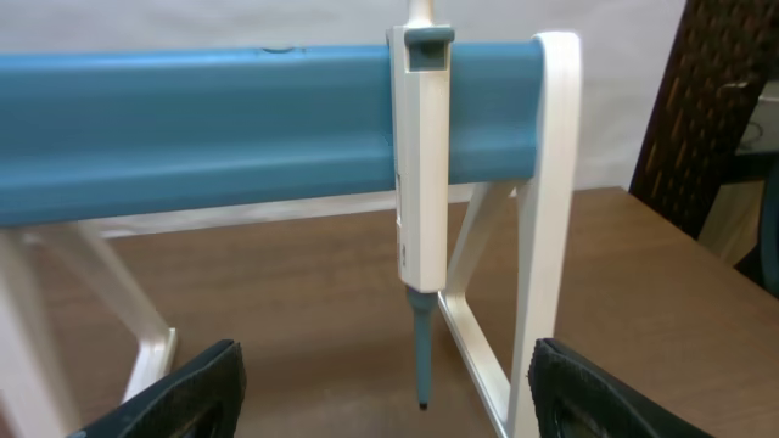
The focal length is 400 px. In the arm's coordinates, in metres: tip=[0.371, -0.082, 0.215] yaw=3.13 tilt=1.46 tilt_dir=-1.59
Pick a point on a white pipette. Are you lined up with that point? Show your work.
White pipette: at (419, 172)
Going straight down, the gripper lands: below the picture
Error right in the picture ≈ 0.014 m
Error up in the picture ≈ 0.110 m
Picture right, in the arm's axes = (cos(yaw), sin(yaw)) = (cos(3.13), sin(3.13)) = (-1.000, 0.012)
Picture up, in the arm's axes = (-sin(yaw), cos(yaw)) = (-0.012, -1.000)
Move = error right * picture right + error up * picture up = 0.014 * (-1.000, 0.012) + 0.110 * (-0.012, -1.000) = (-0.015, -0.110) m
Goal = tip + move = (0.371, -0.082) + (-0.015, -0.110) = (0.356, -0.192) m
Length of the move = sqrt((-0.015)^2 + (-0.110)^2) = 0.111 m
Lined up (within 0.02 m)? 0.111 >= 0.02, so no
